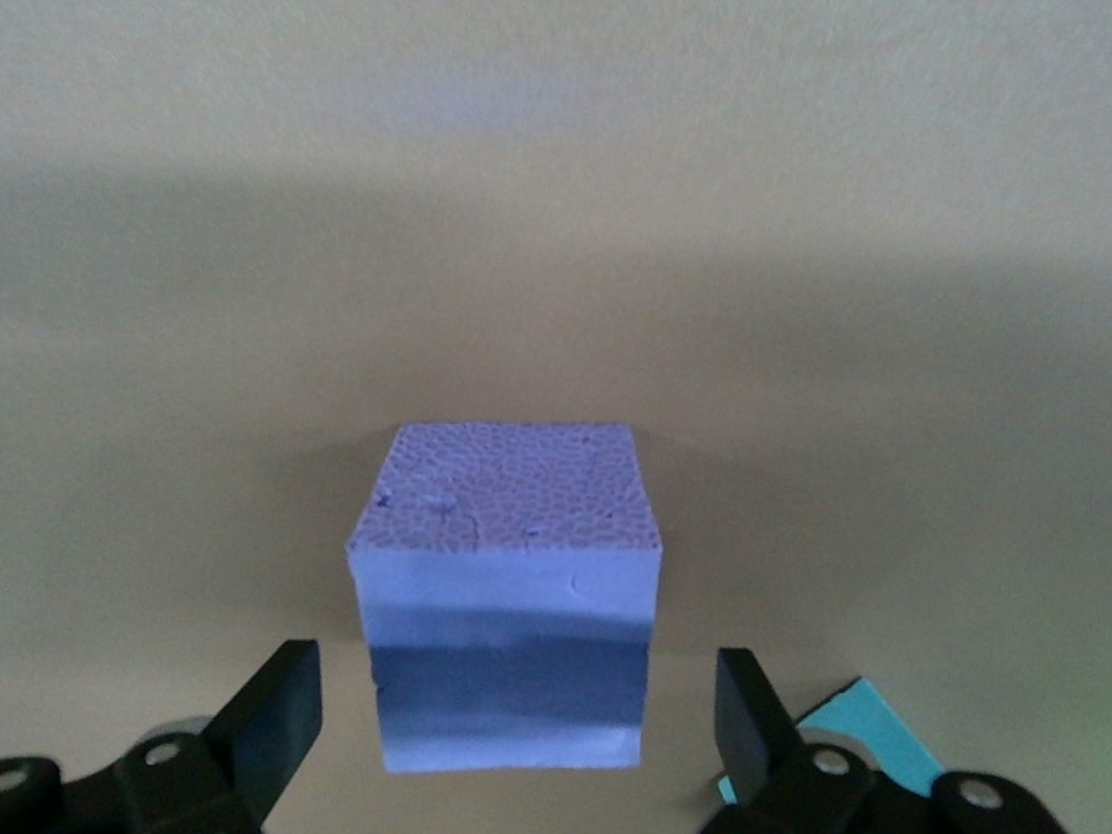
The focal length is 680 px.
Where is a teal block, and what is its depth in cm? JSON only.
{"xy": [864, 721], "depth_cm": 22.3}
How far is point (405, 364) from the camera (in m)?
0.171
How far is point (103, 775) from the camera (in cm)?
10.6
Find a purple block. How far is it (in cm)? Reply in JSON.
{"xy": [506, 596], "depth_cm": 13.1}
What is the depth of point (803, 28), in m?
0.141
